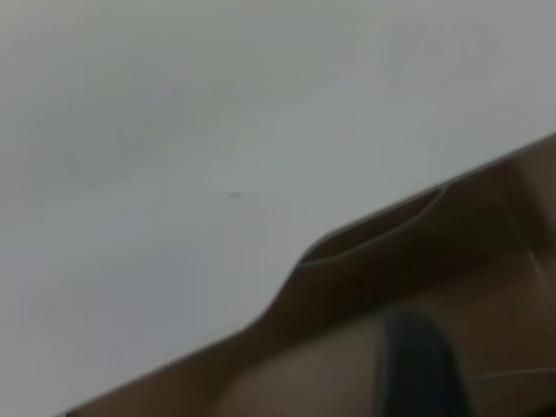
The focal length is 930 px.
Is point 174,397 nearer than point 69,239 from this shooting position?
No

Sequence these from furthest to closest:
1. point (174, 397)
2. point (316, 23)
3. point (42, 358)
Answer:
point (174, 397)
point (316, 23)
point (42, 358)

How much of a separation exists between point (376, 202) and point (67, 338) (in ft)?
0.53

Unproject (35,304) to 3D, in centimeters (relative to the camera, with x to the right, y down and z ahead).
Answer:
(-11.5, 4.6, 44.6)

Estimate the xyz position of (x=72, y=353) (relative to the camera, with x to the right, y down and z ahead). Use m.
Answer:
(-0.097, 0.068, 0.443)

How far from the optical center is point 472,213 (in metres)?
1.27

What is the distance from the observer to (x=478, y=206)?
1275mm

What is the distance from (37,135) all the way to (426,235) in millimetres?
871

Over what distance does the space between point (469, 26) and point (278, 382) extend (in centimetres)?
82.4

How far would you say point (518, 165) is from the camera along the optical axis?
128.8 cm

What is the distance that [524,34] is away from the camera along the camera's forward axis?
0.47 meters

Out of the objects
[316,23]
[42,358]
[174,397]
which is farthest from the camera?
[174,397]

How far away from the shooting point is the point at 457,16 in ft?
1.56

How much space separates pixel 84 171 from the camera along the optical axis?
0.46 meters

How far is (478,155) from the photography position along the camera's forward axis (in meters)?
0.46

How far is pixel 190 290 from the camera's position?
44.9cm

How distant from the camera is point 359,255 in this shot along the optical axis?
125.8 cm

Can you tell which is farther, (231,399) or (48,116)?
(231,399)

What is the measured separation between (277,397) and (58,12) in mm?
837

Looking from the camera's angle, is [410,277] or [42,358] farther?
[410,277]

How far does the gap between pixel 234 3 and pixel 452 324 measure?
85.2 cm

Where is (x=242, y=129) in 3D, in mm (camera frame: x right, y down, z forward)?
(-18, -40, 463)

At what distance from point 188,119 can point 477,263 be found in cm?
86.4
